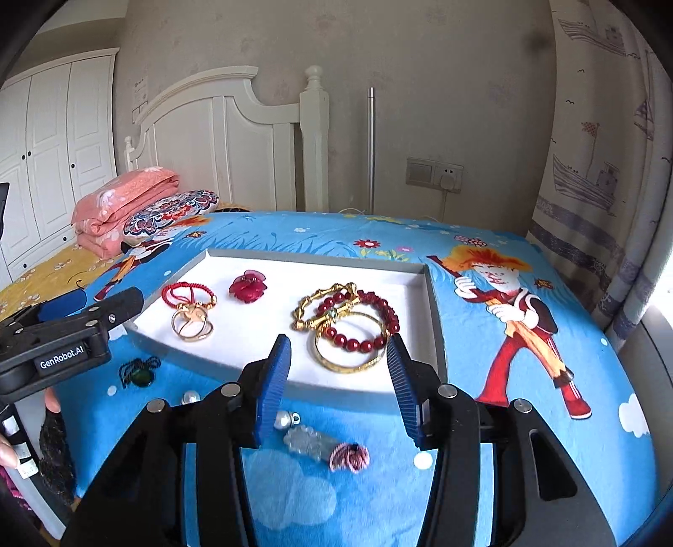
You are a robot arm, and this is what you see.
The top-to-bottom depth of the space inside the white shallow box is 3 cm.
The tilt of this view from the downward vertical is 59 degrees.
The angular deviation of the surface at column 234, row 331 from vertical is 89 degrees.
